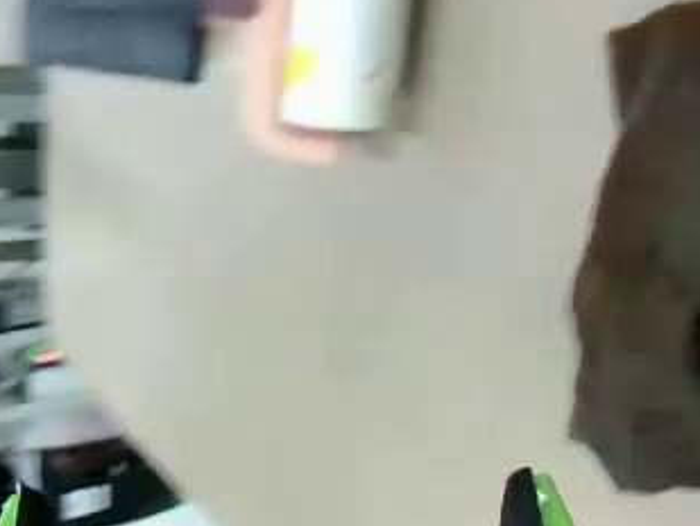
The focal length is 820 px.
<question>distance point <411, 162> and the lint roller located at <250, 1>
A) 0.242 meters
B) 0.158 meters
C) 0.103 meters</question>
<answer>C)</answer>
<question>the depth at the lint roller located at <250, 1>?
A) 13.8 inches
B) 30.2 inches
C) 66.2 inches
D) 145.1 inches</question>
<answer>A)</answer>
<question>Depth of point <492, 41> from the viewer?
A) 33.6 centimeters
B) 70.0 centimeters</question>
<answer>A)</answer>
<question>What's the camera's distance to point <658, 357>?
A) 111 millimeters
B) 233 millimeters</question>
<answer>B)</answer>
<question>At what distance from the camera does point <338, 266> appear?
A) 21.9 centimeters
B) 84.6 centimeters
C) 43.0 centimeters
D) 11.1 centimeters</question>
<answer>C)</answer>
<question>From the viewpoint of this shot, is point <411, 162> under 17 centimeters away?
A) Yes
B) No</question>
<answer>B)</answer>
